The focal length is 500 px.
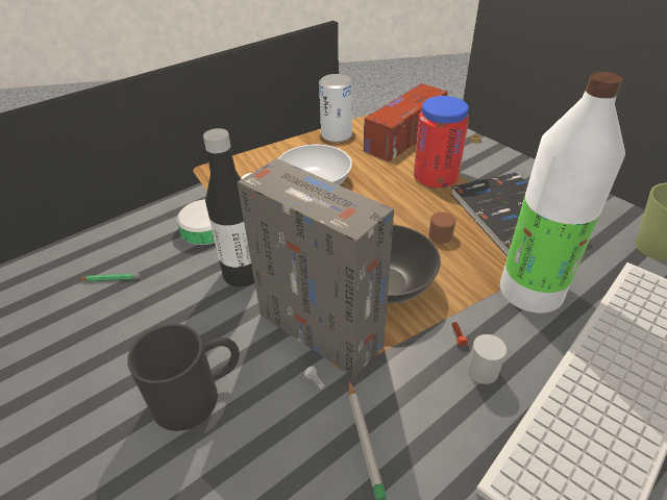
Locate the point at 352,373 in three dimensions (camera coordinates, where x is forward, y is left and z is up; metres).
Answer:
(0.604, -0.023, -0.150)

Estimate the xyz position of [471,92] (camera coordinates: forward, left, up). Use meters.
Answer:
(1.324, -0.368, 0.420)

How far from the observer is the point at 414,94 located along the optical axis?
1.03 metres

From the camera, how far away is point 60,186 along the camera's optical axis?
1038 millimetres

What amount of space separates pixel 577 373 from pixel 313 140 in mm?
681

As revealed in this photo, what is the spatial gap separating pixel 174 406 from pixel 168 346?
0.07 meters

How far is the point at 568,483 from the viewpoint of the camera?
1.623 feet

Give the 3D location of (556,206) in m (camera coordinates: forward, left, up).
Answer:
(0.570, -0.255, 0.050)

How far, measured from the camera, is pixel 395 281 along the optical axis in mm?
724

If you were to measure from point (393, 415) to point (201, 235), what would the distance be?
1.336 ft

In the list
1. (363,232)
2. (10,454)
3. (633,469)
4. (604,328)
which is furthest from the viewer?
(604,328)

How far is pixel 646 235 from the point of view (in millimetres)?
746

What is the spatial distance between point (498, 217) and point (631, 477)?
16.71 inches

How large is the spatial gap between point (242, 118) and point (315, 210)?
819mm

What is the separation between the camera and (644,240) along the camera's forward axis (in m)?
0.75

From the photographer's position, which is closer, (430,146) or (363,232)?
(363,232)

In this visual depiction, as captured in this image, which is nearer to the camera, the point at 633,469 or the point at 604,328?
the point at 633,469

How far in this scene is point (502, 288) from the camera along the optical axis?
2.310ft

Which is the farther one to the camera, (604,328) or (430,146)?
(430,146)

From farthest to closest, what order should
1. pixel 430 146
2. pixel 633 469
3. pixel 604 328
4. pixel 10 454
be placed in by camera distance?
pixel 430 146
pixel 604 328
pixel 10 454
pixel 633 469

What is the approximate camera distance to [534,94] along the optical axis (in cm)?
118.4

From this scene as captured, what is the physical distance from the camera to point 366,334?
0.58 m

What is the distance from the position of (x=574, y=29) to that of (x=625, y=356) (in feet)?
2.48
